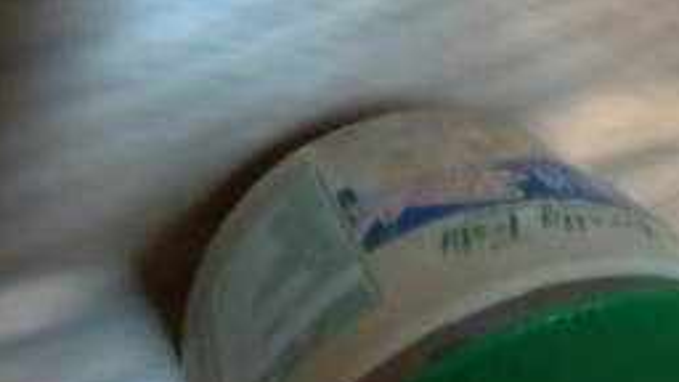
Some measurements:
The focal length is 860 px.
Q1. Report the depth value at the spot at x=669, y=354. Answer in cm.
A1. Approximately 6.3 centimeters

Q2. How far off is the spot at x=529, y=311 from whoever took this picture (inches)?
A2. Approximately 2.8 inches

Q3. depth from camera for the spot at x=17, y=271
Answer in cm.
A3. Approximately 12.1 centimeters

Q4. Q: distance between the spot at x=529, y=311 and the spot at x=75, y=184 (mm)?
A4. Approximately 70 millimeters

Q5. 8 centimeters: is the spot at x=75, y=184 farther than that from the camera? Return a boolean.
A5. True

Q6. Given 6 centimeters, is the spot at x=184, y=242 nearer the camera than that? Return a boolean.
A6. False

